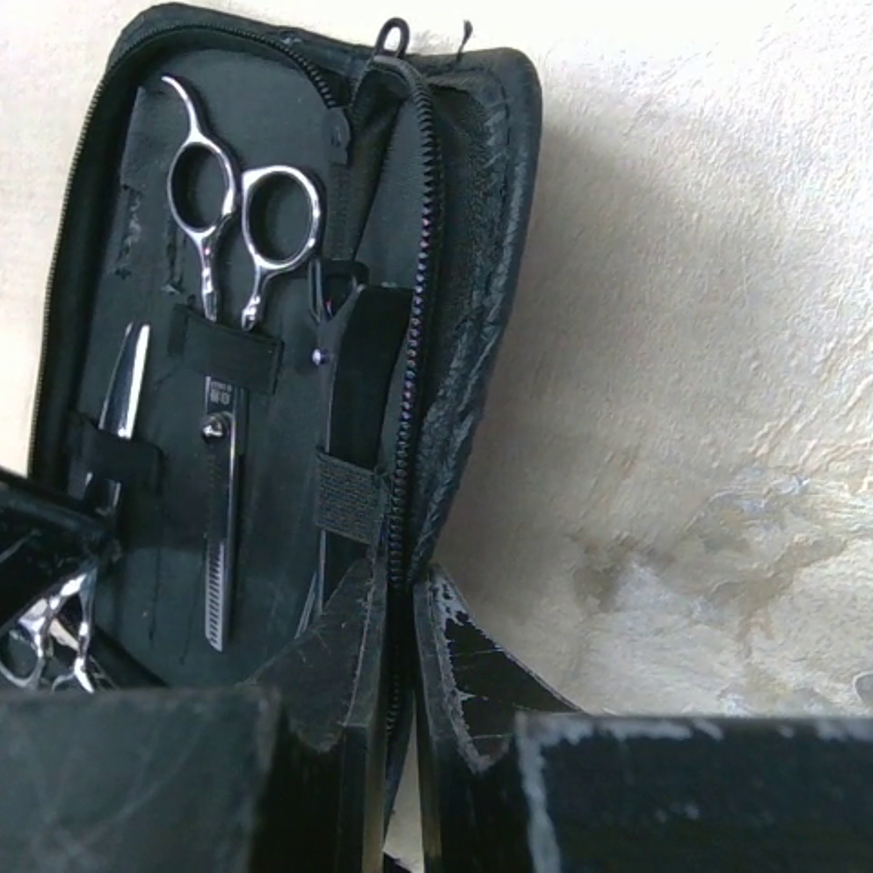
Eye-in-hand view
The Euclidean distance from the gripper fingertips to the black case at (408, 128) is 9.5 cm.
